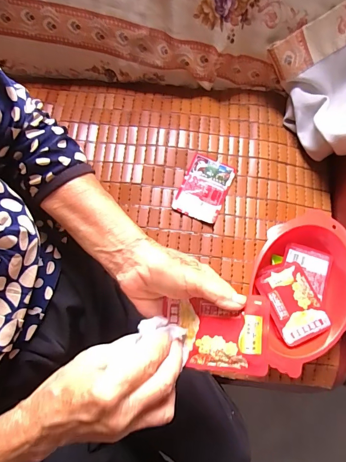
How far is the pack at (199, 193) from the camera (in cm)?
54.9
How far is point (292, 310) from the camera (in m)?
0.481
